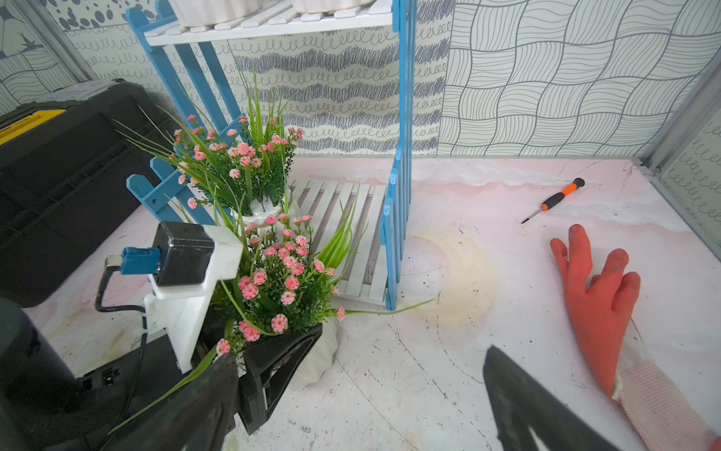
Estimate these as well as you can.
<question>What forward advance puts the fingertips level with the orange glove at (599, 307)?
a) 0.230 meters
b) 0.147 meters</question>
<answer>b</answer>
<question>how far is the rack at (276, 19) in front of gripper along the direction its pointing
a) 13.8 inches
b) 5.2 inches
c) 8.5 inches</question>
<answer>c</answer>
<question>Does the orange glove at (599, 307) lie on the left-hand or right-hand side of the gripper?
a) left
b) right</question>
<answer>b</answer>
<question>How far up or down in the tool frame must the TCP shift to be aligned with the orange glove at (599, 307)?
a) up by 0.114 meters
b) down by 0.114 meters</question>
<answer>b</answer>
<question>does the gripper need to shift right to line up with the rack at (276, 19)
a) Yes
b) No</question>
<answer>b</answer>
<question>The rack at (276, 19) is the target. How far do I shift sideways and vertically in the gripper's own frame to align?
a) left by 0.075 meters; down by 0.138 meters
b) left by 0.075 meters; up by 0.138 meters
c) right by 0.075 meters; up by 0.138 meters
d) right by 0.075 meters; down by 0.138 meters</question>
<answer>b</answer>
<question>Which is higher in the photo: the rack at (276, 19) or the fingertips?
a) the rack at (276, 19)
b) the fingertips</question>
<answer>a</answer>
